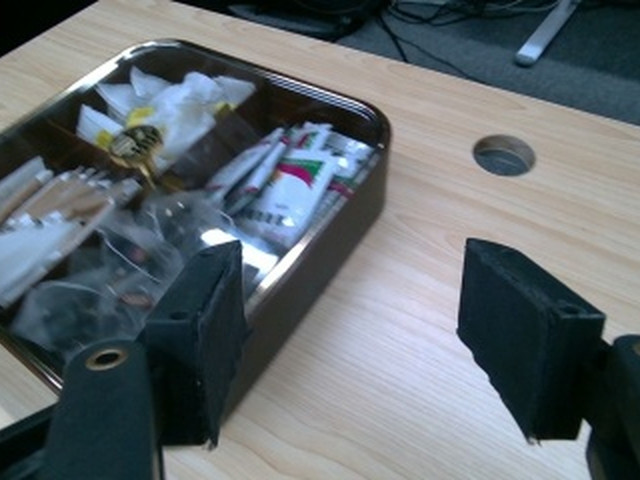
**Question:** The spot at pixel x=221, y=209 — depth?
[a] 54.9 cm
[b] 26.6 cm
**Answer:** [b]

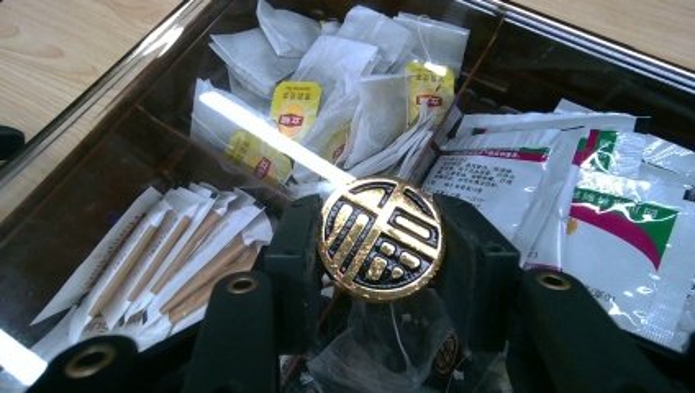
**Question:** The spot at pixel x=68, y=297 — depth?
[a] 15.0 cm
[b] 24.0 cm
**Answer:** [a]

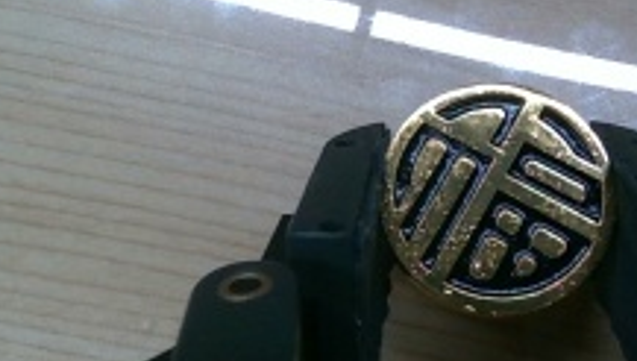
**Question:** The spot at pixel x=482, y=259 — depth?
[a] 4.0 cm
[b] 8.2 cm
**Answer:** [b]

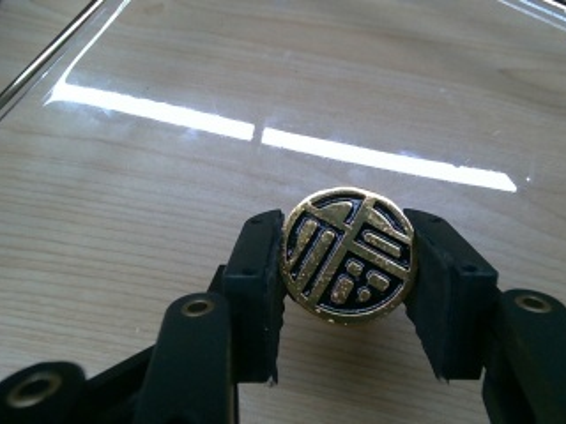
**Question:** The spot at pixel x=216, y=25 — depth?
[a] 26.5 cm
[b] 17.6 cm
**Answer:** [b]

